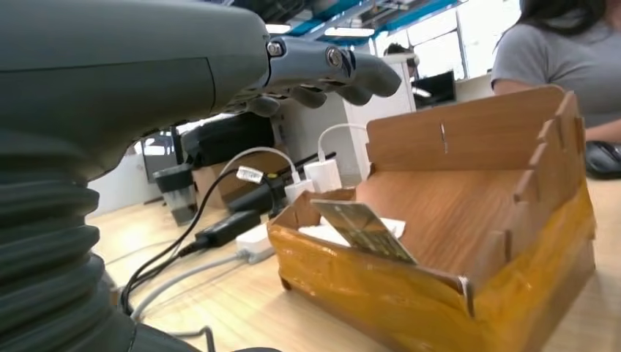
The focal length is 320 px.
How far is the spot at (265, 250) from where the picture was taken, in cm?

roughly 40.9 cm

